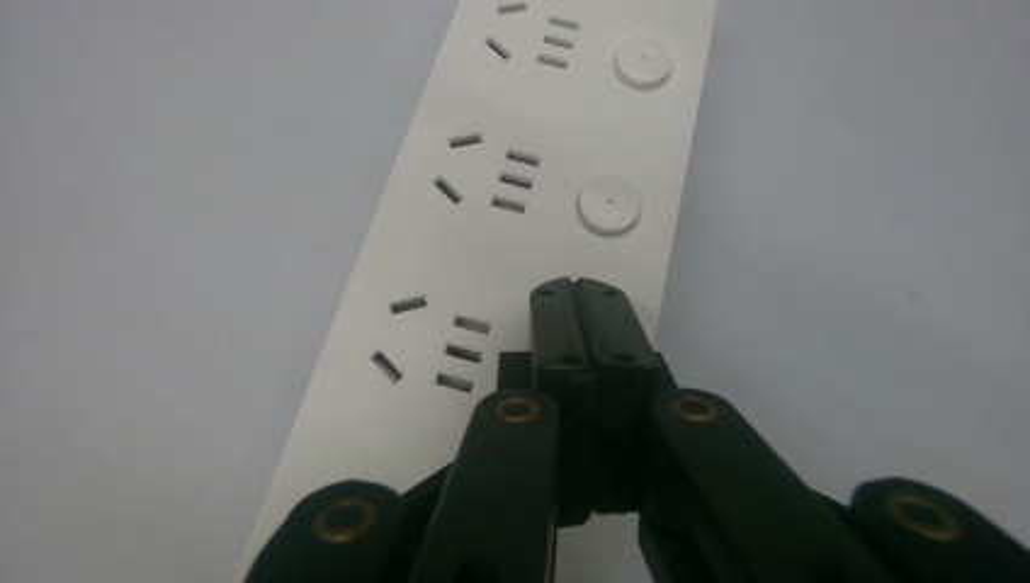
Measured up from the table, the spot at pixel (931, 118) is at 0.0 centimetres.
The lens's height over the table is 14.0 centimetres.
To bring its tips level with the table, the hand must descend 3.1 centimetres.
